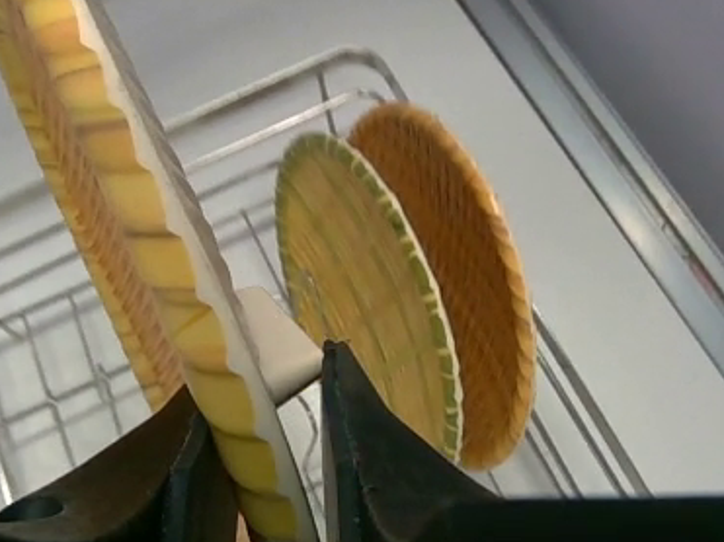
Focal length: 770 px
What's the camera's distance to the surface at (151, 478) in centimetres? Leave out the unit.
8.4
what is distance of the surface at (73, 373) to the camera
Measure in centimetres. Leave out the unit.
46.7
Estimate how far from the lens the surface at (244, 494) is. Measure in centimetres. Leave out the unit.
10.5
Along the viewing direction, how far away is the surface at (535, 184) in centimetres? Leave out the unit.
49.9
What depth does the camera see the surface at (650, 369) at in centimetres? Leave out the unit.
45.1
